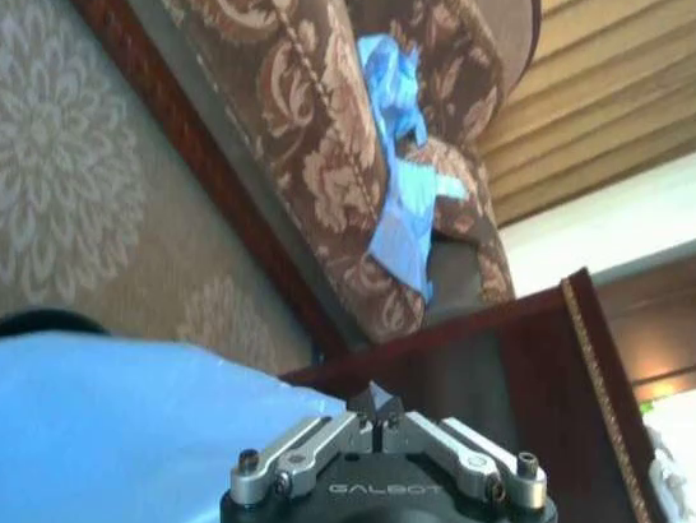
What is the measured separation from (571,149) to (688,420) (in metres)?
1.49

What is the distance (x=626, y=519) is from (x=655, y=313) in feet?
8.00

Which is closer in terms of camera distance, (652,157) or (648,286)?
(648,286)

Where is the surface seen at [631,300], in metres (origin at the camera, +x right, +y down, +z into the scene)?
(1.699, 0.175, 2.457)

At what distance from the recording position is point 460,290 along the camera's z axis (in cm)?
136.9

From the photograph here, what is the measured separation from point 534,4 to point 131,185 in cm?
170.1

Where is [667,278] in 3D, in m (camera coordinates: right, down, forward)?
(1.832, 0.074, 2.351)

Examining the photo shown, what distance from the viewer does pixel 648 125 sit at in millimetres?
2784

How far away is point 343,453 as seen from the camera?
155 mm

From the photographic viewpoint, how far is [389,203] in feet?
3.40

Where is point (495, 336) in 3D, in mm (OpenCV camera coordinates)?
(256, 97, 719)

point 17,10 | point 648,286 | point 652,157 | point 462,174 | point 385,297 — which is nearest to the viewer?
point 17,10

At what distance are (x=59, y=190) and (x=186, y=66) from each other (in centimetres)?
28.5

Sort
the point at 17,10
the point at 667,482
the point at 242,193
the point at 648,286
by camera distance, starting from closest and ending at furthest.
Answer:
the point at 667,482
the point at 17,10
the point at 242,193
the point at 648,286

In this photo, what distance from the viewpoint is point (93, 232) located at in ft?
2.55

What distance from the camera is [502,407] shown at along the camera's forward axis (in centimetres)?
66.4

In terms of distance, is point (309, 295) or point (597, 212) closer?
point (309, 295)

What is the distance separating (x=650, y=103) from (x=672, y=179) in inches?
16.12

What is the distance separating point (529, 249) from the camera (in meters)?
2.76

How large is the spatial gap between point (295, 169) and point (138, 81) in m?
0.33

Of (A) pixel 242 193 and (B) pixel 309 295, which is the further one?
(B) pixel 309 295

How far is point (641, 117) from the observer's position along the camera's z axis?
274.4 cm

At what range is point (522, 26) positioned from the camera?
5.849ft
